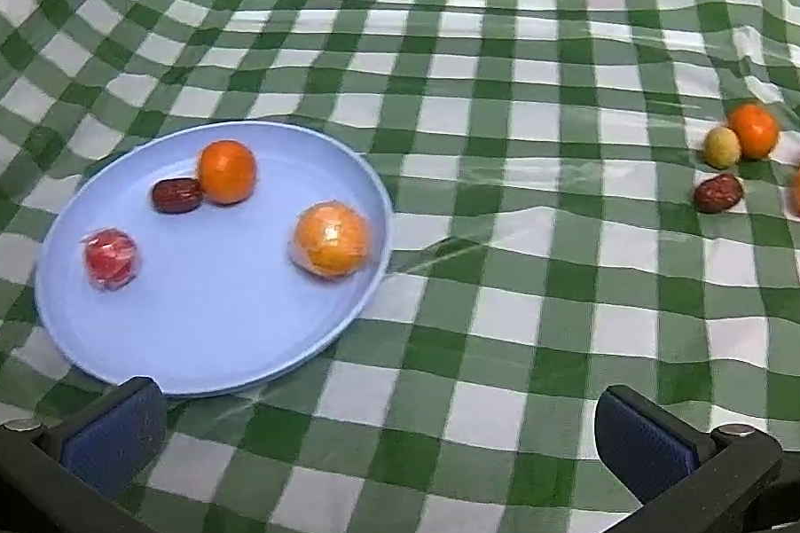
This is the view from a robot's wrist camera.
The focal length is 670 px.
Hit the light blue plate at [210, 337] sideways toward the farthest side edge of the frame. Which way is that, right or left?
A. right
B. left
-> A
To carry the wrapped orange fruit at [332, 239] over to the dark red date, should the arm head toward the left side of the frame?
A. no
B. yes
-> B
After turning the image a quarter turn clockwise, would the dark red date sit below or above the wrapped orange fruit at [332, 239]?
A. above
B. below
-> A
